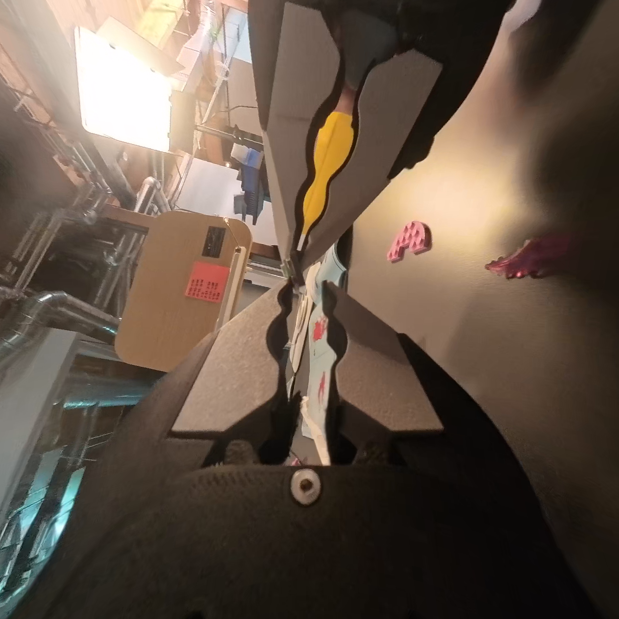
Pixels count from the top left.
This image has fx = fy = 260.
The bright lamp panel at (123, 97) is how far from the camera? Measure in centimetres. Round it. Approximately 70 centimetres.
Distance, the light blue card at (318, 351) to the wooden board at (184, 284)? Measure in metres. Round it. Approximately 0.35 metres.
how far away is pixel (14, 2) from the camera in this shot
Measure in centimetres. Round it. Approximately 159 centimetres.
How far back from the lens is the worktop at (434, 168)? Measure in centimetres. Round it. Approximately 18 centimetres.
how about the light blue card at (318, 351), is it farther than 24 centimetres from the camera Yes.
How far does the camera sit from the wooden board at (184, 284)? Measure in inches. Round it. Approximately 21 inches.
